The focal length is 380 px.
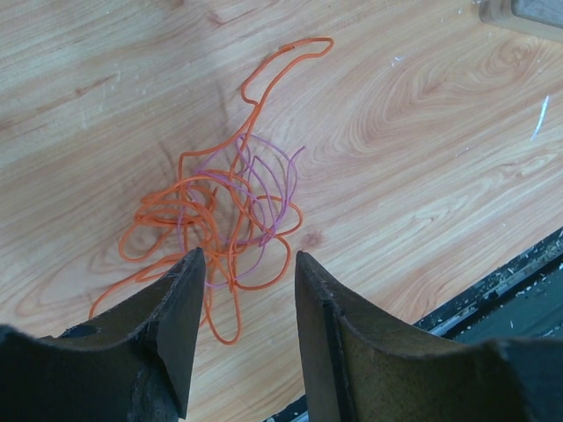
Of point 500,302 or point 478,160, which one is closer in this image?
point 478,160

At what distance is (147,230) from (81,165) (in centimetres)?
4.8

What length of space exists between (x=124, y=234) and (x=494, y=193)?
275mm

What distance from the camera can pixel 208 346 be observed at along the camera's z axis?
24.0cm

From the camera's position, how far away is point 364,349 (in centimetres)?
6.3

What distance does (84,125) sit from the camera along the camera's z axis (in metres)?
0.178

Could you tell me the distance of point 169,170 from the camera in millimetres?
201

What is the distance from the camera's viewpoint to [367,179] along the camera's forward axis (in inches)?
10.05

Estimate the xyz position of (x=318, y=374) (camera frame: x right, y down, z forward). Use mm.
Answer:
(9, 42, 97)

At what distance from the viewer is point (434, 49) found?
24.9cm

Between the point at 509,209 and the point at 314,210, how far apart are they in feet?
0.591

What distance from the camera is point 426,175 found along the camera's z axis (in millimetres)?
275

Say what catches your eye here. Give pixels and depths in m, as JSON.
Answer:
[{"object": "wooden tabletop", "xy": [3, 131], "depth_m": 0.165}]

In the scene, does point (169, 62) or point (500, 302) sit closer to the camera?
point (169, 62)

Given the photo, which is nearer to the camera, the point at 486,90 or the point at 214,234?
the point at 214,234

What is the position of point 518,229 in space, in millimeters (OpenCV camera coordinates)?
(198, 15, 333)

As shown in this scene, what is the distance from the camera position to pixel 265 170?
0.224 meters

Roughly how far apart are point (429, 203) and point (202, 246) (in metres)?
0.168
